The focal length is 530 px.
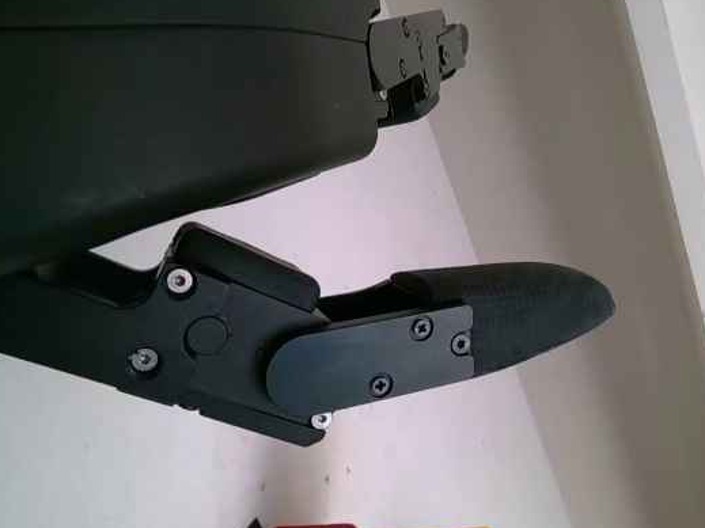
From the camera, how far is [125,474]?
0.190 m

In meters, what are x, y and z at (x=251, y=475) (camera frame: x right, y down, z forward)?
(-0.047, 0.099, 0.244)

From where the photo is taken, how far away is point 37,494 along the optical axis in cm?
16.3

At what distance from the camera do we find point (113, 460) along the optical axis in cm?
18.7

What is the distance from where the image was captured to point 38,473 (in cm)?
16.4

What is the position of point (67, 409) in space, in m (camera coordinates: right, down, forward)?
(-0.097, 0.050, 0.176)

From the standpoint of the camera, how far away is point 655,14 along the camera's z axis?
0.401 m

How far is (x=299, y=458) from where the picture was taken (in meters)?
0.276

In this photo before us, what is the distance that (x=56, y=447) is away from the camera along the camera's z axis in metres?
0.170

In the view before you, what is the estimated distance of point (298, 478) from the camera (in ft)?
0.894

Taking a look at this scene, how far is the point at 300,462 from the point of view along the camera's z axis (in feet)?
0.908
